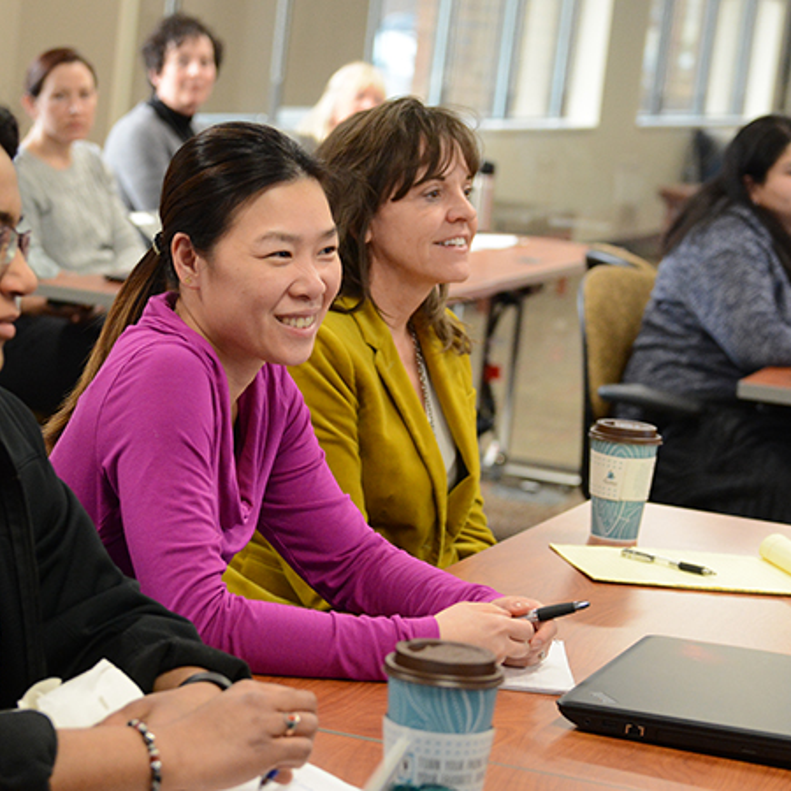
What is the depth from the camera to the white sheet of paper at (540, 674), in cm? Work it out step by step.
Edge pixels: (501, 685), (574, 685)
True size across the view: about 8.8 cm
Apparent size = 574 - 501 = 73 px
Focal length: about 2800 px
Depth = focal length * true size / apparent size = 2800 * 8.8 / 73 = 337.5 cm
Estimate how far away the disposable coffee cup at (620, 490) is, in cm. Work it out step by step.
Edge pixels: (626, 419), (616, 546)
True size across the view: about 18.3 cm
Apparent size = sqrt((626 - 616)^2 + (546 - 419)^2) = 127 px
Depth = focal length * true size / apparent size = 2800 * 18.3 / 127 = 403.5 cm
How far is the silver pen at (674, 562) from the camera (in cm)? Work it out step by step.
Edge pixels: (621, 551), (715, 574)
True size across the view: about 13.6 cm
Apparent size = sqrt((715 - 621)^2 + (574 - 551)^2) = 97 px
Depth = focal length * true size / apparent size = 2800 * 13.6 / 97 = 392.6 cm
